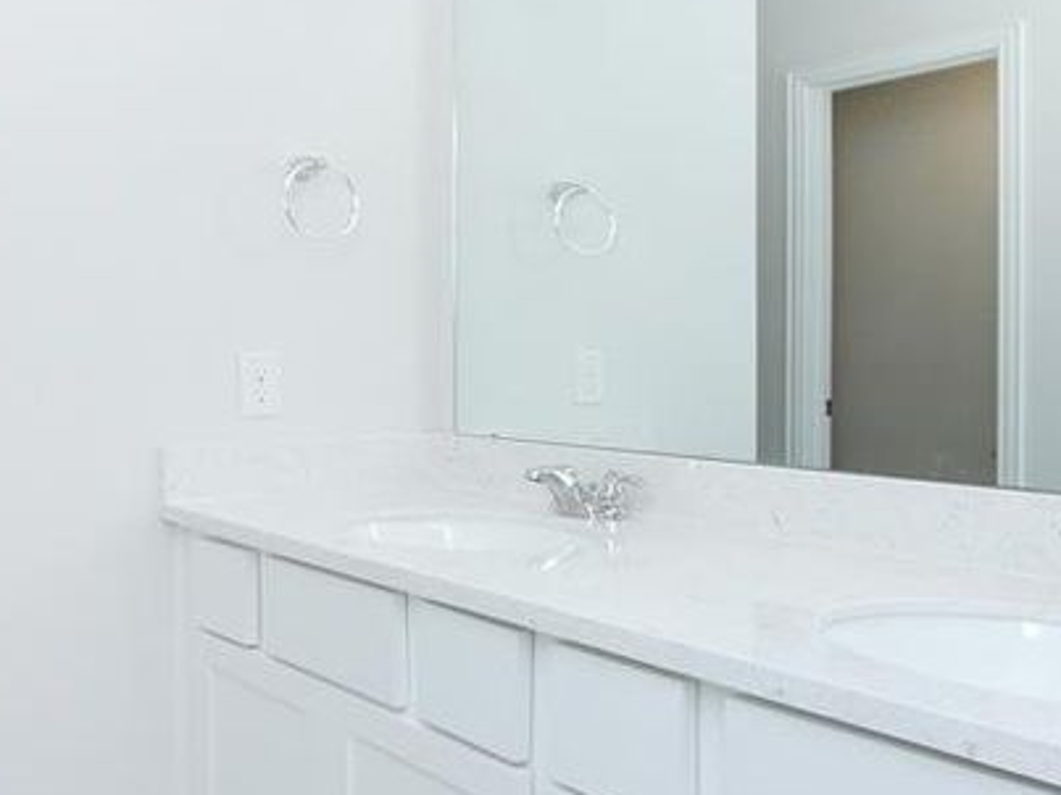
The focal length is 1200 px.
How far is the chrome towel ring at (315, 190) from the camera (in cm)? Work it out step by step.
Opposite edges: (279, 198), (360, 198)
Physical span ≈ 15.3 cm
Span in the image = 360 − 279 = 81 px
Depth = focal length × physical span ÷ span in the image = 1200 × 15.3 ÷ 81 = 226.7 cm
